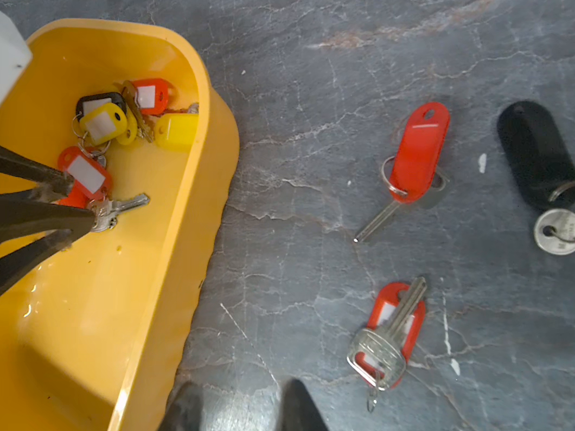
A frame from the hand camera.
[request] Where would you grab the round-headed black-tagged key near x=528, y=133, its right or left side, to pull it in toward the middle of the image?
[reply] Left.
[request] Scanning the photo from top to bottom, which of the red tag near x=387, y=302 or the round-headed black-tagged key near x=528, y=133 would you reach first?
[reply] The round-headed black-tagged key.
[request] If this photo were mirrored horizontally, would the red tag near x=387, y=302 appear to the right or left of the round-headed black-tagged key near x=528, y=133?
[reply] Right.
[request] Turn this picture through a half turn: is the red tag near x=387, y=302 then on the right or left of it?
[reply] Left.
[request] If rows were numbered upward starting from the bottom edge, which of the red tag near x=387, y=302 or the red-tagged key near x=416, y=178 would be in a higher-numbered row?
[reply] The red-tagged key.
